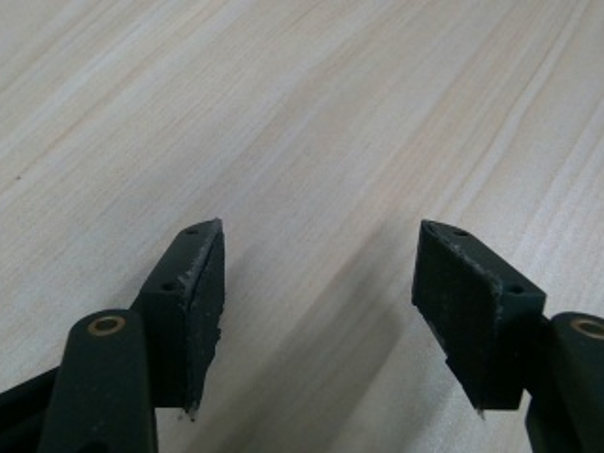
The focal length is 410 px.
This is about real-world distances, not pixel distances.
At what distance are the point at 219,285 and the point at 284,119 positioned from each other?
6.6 centimetres

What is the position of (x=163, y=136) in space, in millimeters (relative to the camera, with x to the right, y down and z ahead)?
(-44, -29, 128)

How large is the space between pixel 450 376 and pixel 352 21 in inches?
4.92

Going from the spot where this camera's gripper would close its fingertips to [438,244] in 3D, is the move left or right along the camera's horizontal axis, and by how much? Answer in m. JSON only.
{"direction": "right", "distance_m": 0.022}

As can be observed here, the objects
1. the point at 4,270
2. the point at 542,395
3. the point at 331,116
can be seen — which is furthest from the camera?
the point at 331,116

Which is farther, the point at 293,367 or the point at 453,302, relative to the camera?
the point at 293,367

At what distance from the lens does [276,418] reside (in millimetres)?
105

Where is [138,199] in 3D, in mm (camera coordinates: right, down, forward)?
(-49, -8, 120)

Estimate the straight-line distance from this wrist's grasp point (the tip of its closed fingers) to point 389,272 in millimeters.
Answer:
23

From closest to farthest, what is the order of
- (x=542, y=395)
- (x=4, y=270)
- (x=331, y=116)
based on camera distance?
(x=542, y=395), (x=4, y=270), (x=331, y=116)

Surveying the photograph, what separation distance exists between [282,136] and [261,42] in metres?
0.04

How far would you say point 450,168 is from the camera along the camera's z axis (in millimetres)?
135

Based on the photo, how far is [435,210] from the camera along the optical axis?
0.13 metres

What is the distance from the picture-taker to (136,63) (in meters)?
0.14

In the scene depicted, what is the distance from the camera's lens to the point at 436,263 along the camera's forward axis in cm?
8.5

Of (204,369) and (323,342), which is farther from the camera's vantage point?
(323,342)

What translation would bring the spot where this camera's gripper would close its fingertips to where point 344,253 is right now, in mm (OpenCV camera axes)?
(7, 2, 9)

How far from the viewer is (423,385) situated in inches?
4.39

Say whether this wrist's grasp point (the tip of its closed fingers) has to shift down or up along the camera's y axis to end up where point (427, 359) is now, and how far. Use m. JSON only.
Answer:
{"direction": "down", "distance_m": 0.030}

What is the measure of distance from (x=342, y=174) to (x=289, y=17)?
6.5 centimetres

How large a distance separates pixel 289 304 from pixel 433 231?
0.153ft

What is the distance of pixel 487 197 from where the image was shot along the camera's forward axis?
133mm

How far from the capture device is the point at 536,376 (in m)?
0.07

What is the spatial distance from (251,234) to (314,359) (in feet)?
0.13

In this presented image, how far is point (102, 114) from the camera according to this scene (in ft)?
0.42

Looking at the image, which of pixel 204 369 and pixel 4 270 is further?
pixel 4 270

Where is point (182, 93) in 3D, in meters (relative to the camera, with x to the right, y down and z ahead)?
(-0.040, -0.044, 0.134)
